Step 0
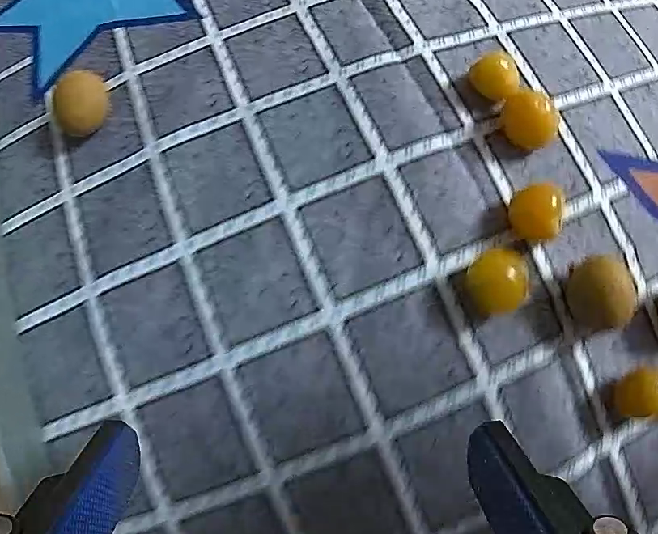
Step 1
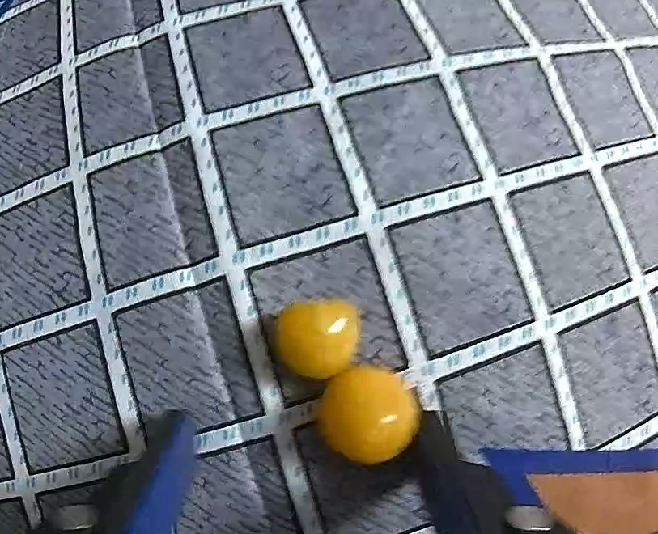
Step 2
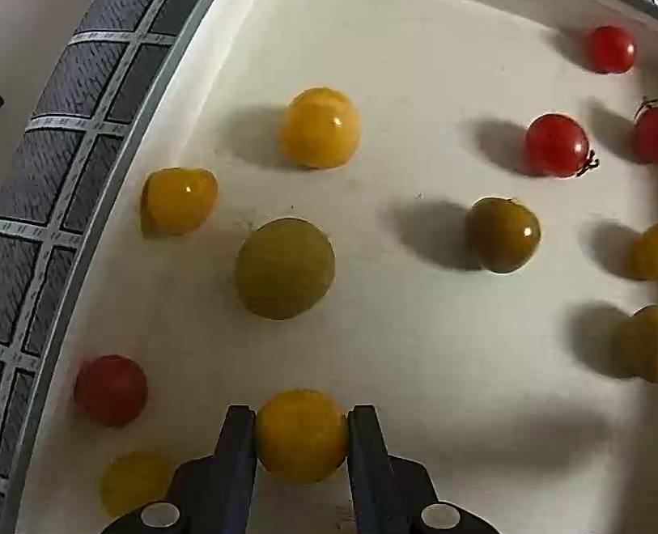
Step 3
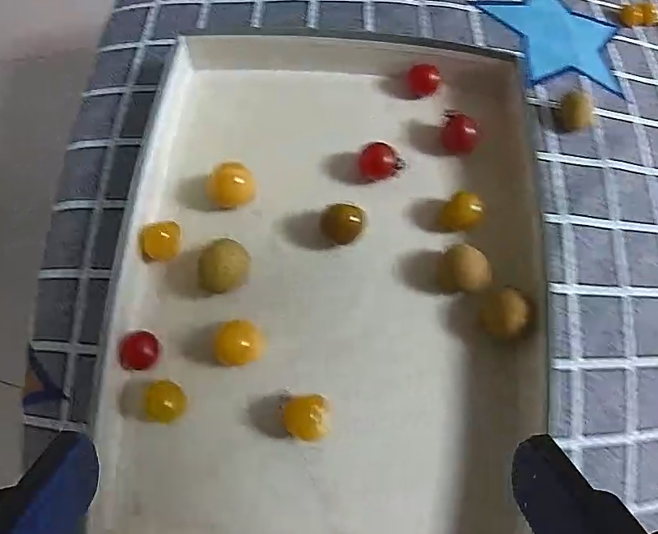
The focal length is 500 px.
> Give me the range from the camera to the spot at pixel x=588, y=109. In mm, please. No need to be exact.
278 mm
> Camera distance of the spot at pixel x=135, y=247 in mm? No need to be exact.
242 mm
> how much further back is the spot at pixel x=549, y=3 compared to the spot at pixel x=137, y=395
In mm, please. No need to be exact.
103 mm
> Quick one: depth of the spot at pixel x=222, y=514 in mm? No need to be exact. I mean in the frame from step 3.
216 mm
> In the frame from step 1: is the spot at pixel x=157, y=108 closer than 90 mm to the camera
No
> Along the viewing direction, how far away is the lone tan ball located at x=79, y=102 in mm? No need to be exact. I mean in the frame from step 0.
183 mm
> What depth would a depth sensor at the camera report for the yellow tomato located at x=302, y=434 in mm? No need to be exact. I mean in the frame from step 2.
107 mm
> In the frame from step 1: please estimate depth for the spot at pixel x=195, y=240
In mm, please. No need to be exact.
131 mm
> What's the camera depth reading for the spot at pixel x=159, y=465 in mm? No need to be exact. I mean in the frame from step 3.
222 mm
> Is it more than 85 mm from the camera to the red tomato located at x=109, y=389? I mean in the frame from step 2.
Yes
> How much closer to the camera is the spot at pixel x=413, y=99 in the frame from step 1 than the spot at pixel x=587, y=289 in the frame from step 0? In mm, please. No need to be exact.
22 mm
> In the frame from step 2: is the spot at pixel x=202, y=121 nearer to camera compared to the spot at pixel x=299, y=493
No
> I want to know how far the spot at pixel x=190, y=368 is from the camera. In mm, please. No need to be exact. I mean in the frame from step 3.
238 mm
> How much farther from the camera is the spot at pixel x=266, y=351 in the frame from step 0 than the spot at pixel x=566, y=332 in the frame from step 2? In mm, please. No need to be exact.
29 mm
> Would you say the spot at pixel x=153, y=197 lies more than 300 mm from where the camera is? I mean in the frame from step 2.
No
